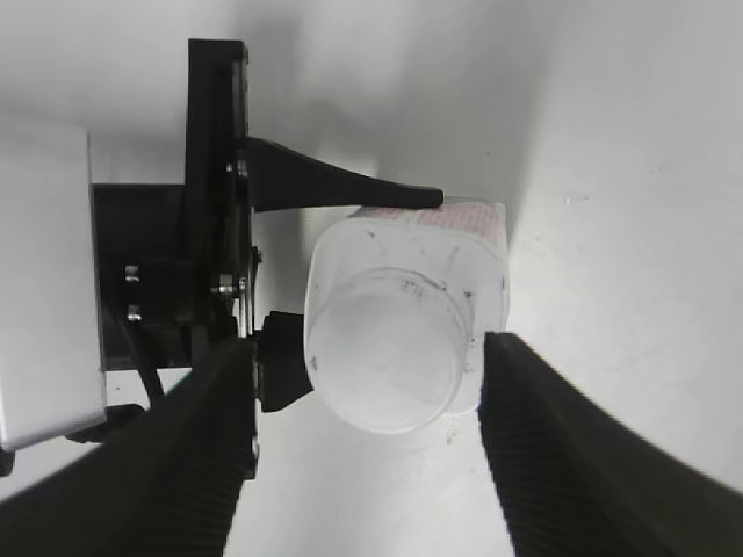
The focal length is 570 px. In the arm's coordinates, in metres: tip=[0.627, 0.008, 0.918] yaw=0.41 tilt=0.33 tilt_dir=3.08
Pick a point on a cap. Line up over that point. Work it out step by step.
Cap: at (386, 352)
Going straight down, the gripper lands at: (391, 339)
Offset right in the picture ≈ -0.001 m
Offset up in the picture ≈ -0.003 m
Picture right, in the arm's axes = (cos(yaw), sin(yaw)) = (cos(0.41), sin(0.41)) = (0.917, 0.399)
Picture up, in the arm's axes = (-sin(yaw), cos(yaw)) = (-0.399, 0.917)
Move = offset right × picture right + offset up × picture up = -0.001 × (0.917, 0.399) + (-0.003) × (-0.399, 0.917) = (0.000, -0.003) m
Target = tip + move = (0.627, 0.008) + (0.000, -0.003) = (0.627, 0.005) m
Length of the move = √(0.000² + (-0.003)²) = 0.003 m
Lined up before moving (within 0.02 m)? 0.003 < 0.02, so yes
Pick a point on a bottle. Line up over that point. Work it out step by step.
Bottle: at (448, 237)
Going straight down, the gripper lands at: (391, 339)
Offset right in the picture ≈ 0.008 m
Offset up in the picture ≈ 0.019 m
Picture right, in the arm's axes = (cos(yaw), sin(yaw)) = (cos(0.41), sin(0.41)) = (0.917, 0.399)
Picture up, in the arm's axes = (-sin(yaw), cos(yaw)) = (-0.399, 0.917)
Move = offset right × picture right + offset up × picture up = 0.008 × (0.917, 0.399) + 0.019 × (-0.399, 0.917) = (0.000, 0.021) m
Target = tip + move = (0.627, 0.008) + (0.000, 0.021) = (0.627, 0.029) m
Length of the move = √(0.000² + 0.021²) = 0.021 m
Lined up before moving (within 0.02 m)? 0.021 ≥ 0.02, so no
